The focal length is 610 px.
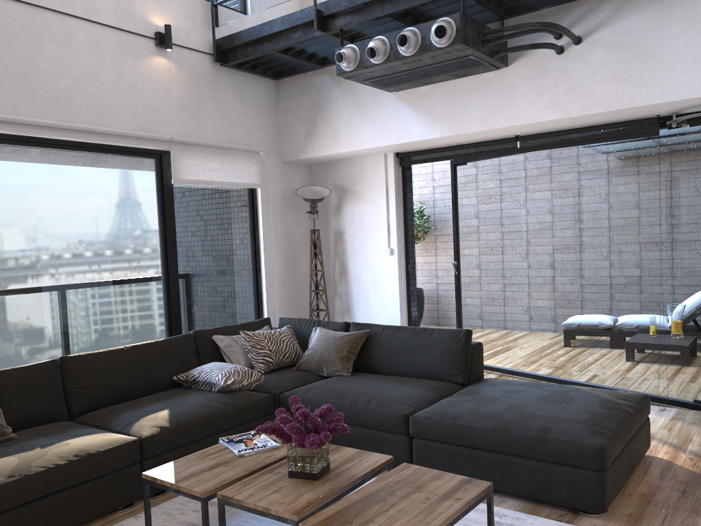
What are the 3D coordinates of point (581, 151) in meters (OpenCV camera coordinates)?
(1.86, -0.97, 4.87)

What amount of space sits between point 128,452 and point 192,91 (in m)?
2.98

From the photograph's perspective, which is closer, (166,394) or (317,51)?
(166,394)

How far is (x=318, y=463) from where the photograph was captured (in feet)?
7.90

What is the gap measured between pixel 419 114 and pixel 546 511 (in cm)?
308

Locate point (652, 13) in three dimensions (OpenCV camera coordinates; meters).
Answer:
(1.86, -1.60, 3.74)

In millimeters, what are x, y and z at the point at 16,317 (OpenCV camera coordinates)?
(-2116, 286, 3849)

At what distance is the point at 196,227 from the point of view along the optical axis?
4.98 metres

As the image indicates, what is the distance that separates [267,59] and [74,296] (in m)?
2.44

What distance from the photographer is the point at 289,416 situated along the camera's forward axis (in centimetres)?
252

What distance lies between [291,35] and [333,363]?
248 cm

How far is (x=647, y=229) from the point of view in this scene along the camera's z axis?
14.7ft

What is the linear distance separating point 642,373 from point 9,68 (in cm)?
484

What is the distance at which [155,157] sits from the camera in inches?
183

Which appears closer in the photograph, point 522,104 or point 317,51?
point 522,104

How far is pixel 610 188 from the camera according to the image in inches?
185

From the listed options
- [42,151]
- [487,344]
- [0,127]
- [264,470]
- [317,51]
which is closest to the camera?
[264,470]

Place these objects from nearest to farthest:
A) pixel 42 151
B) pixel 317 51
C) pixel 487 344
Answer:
pixel 42 151 → pixel 317 51 → pixel 487 344

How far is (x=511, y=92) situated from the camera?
4.31 m

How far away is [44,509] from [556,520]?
2276 mm

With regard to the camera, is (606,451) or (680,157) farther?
(680,157)

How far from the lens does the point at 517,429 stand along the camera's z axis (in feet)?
9.60

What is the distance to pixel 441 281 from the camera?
346 inches
